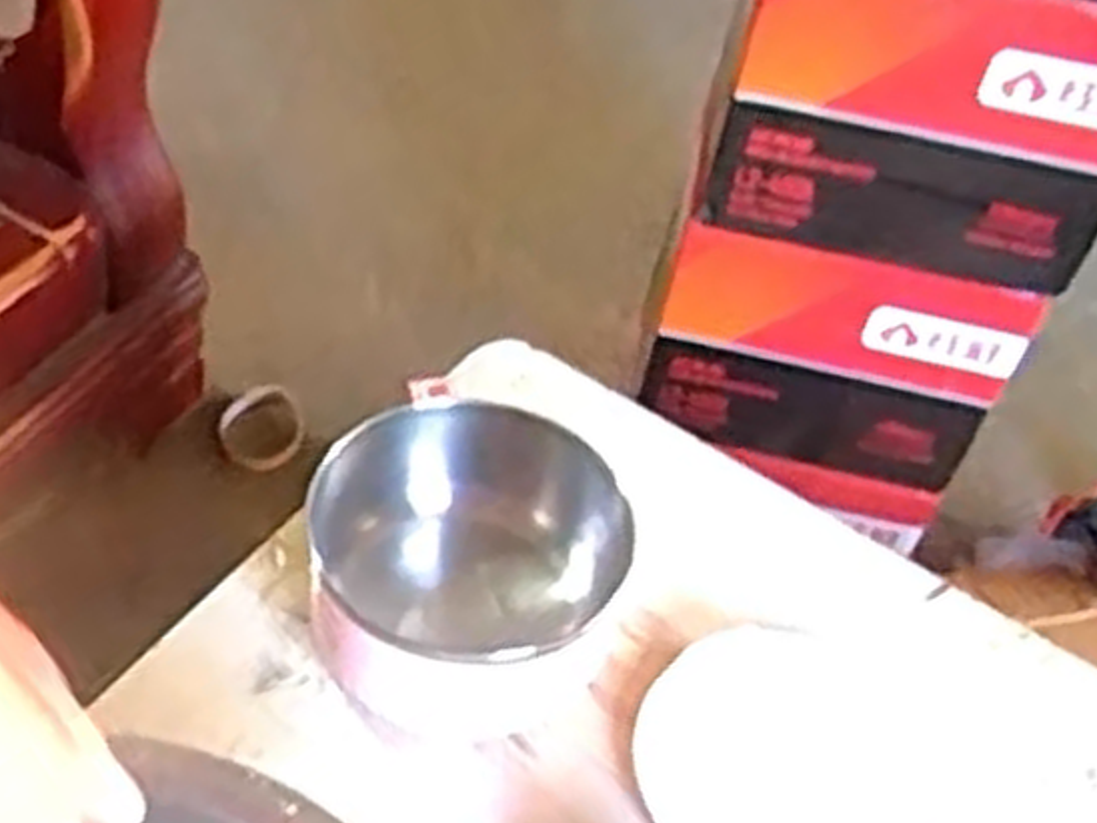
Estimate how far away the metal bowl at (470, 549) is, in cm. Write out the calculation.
Edges: (470, 399), (470, 744)
True span ≈ 15.9 cm
Apparent span = 744 - 399 = 345 px
Focal length ≈ 1540 px
Distance from the camera = focal length × true span / apparent span = 1540 × 15.9 / 345 = 71.0 cm
